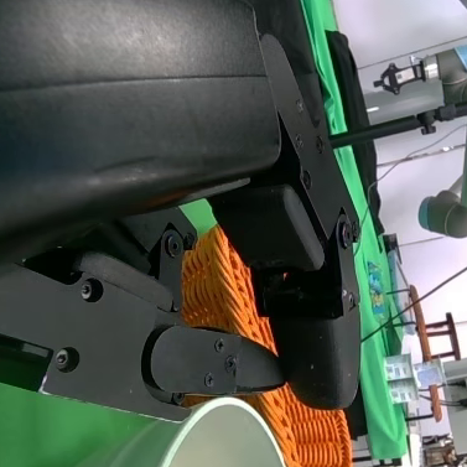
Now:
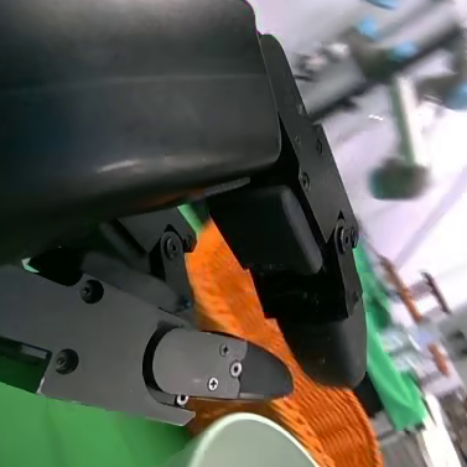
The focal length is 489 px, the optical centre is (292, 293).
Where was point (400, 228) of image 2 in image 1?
[439, 265]
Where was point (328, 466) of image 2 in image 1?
out of view
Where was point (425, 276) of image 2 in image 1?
[447, 318]
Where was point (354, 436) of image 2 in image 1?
[331, 451]
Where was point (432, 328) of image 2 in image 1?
[439, 370]
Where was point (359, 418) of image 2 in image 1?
[341, 434]
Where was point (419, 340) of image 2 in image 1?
[422, 378]
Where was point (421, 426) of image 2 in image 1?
[398, 462]
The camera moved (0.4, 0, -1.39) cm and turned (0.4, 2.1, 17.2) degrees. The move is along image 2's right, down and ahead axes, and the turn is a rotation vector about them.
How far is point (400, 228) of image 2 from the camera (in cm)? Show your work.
Match in image 1: (439, 265)
Lens distortion: small
Corrected for the turn = (439, 265) rotated by (-0.4, -2.1, -17.2) degrees = (406, 230)
Disparity in x = 406 - 400 = 6 px, too small to triangulate
Depth by eye ~ 203.7 cm
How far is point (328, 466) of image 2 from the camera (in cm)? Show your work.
Match in image 1: out of view, so can't triangulate
Depth by eye ~ 33.7 cm
